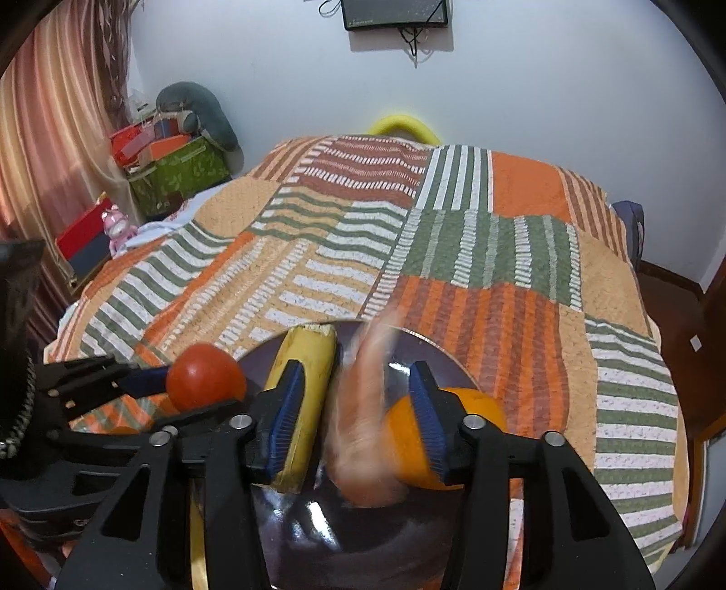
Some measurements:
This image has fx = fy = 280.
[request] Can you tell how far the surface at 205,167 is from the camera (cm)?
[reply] Maybe 124.1 centimeters.
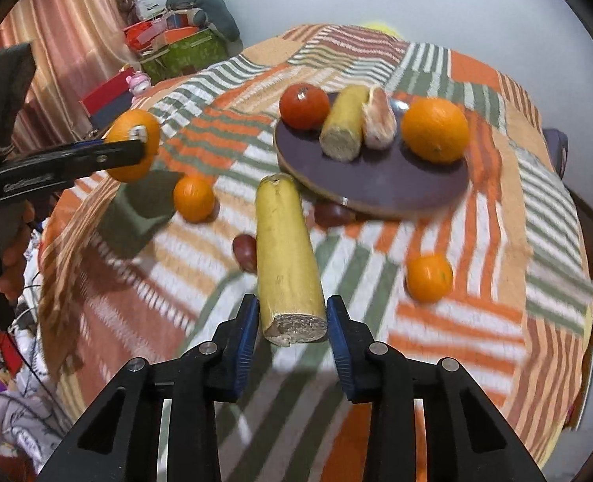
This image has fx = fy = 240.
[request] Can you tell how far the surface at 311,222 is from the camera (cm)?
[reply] Maybe 18.1 centimeters.
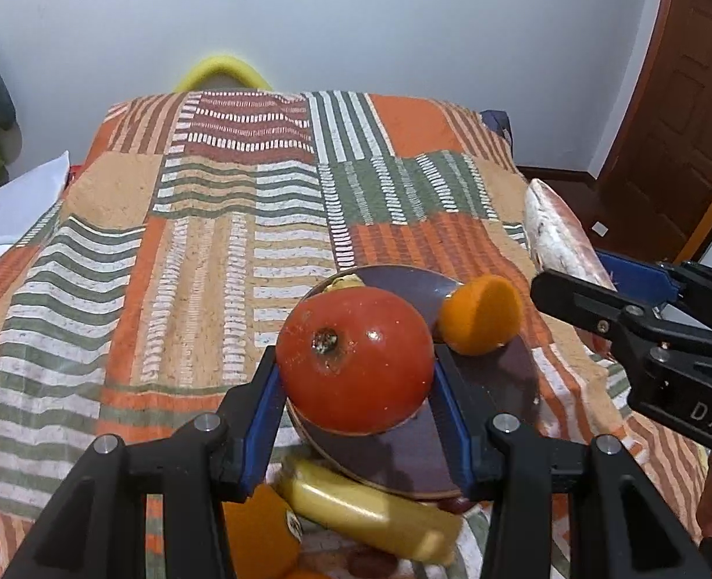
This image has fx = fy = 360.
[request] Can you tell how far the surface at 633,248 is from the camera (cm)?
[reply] Maybe 151.0 centimeters.
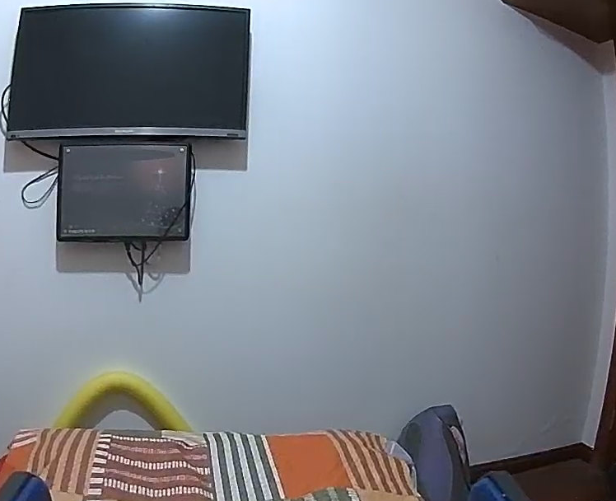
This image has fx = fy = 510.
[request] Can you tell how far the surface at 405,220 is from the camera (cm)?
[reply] Maybe 176.2 centimeters.
